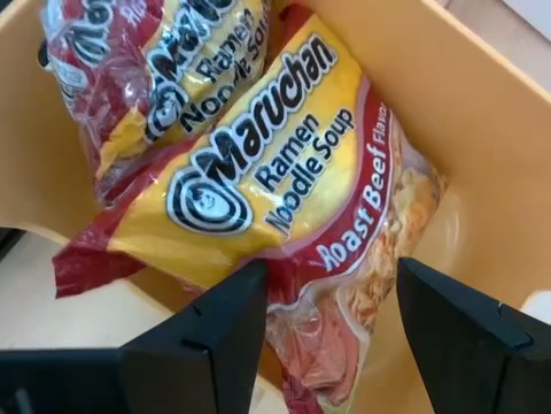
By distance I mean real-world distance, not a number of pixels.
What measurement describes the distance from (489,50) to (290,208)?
88 mm

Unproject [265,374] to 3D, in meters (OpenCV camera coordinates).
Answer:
(-0.003, 0.058, 0.128)

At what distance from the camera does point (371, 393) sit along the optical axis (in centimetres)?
17.6

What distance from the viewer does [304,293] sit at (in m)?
0.113

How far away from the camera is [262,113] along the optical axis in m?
0.117

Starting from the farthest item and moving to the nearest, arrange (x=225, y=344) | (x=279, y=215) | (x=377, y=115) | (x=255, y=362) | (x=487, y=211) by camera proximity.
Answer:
(x=487, y=211) → (x=377, y=115) → (x=279, y=215) → (x=255, y=362) → (x=225, y=344)

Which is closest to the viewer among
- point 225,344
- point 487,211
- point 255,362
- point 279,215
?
point 225,344

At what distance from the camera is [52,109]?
0.422 ft

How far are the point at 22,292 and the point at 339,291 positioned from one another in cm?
14.3

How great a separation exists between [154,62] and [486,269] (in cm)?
16.7

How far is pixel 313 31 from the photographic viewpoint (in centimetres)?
14.3

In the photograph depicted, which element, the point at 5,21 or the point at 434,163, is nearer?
the point at 5,21

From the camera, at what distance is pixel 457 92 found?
0.471ft

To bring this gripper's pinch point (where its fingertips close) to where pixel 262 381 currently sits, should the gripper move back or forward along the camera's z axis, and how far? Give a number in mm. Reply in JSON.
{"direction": "forward", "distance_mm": 21}

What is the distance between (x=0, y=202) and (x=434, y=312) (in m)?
0.123

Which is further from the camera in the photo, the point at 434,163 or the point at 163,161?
the point at 434,163

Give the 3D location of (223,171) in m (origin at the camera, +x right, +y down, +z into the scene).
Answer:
(-0.014, -0.010, 0.105)

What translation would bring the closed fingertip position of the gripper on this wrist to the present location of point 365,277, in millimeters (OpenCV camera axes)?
(15, 5, 21)

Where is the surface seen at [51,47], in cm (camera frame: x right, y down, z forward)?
(-5.8, -4.1, 9.9)

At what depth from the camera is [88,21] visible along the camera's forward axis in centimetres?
9.9

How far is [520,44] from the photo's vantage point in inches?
8.50

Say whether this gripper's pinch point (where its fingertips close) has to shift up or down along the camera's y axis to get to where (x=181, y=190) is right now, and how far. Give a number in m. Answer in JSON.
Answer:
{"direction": "up", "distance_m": 0.024}

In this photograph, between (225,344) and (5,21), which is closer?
(225,344)

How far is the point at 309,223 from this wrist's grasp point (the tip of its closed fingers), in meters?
0.019

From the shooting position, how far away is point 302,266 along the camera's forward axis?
112mm

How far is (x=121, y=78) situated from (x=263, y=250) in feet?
0.198

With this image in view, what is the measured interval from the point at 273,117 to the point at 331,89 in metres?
0.035
